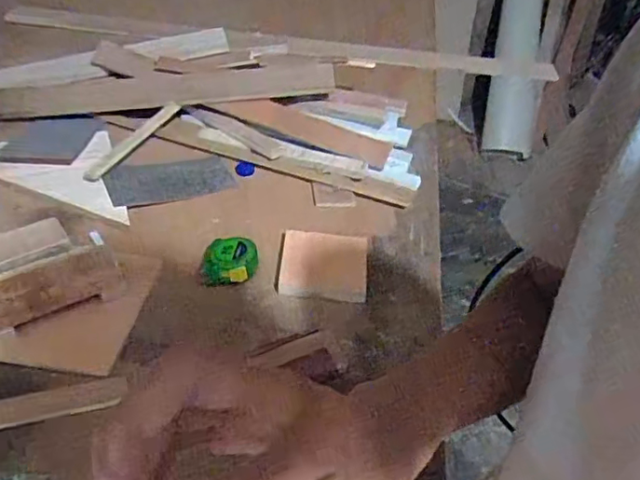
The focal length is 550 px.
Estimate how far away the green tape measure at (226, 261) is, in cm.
72.4
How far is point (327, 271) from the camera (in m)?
0.74
